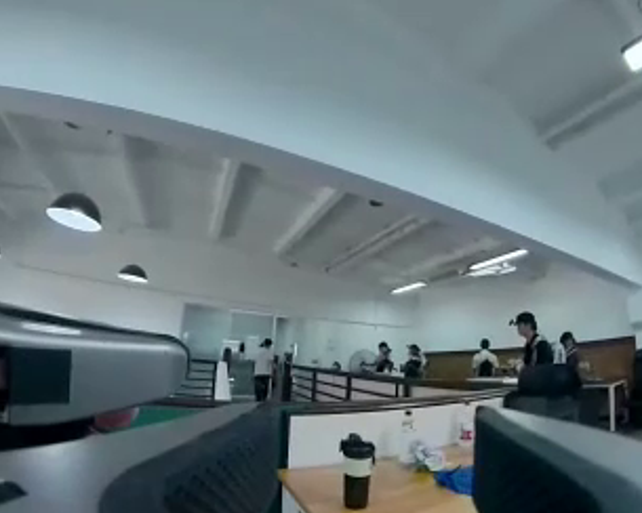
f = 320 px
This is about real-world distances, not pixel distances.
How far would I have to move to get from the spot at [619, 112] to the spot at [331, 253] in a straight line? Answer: about 4.99 m
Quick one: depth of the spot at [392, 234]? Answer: about 5.18 m
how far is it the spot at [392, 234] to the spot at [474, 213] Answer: about 3.22 m
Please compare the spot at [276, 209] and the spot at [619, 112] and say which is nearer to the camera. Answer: the spot at [619, 112]
